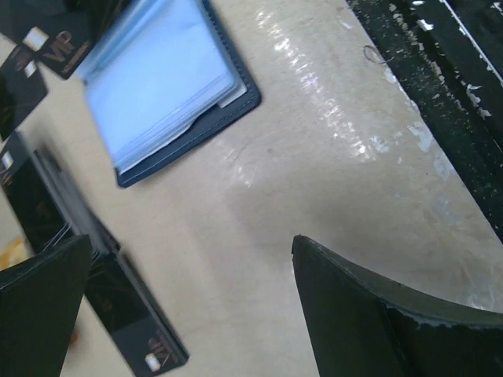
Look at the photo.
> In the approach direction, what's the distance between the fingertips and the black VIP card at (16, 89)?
Around 17.0 centimeters forward.
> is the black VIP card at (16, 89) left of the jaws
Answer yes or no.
yes
